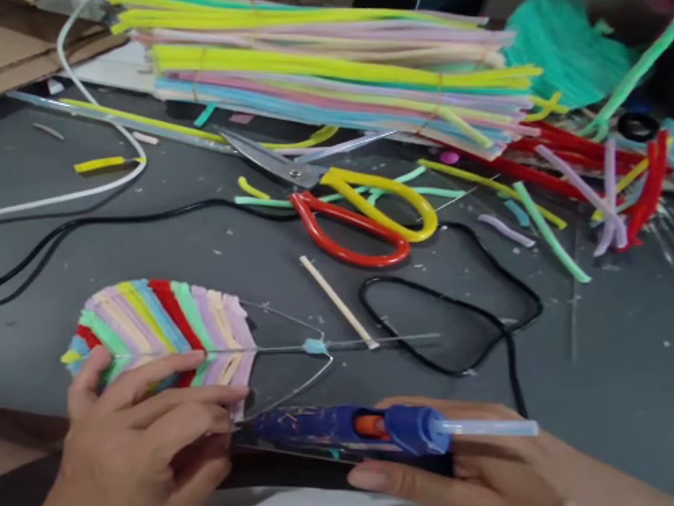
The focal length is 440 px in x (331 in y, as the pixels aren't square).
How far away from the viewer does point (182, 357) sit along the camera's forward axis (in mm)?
246

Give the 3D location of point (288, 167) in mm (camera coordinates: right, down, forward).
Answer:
(-42, -87, 395)

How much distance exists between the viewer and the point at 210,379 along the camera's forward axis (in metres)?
0.257

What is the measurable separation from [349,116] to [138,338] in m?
0.302

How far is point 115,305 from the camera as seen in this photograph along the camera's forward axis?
0.893 feet

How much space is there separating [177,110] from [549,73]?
1.098 feet

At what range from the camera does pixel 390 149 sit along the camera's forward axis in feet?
1.459

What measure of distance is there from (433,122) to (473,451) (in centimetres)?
33.7

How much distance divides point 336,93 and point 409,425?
13.75 inches

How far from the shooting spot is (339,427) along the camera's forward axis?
187 mm

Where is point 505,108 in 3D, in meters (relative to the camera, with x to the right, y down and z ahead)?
(0.125, -0.141, 0.434)

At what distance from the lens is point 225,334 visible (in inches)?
11.06

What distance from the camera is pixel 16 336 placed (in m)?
0.251

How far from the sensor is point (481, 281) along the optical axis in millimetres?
375

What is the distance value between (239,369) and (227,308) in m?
0.057

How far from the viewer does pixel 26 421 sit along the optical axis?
258 mm

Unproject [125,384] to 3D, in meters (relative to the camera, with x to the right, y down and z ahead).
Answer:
(-0.120, 0.097, 0.222)
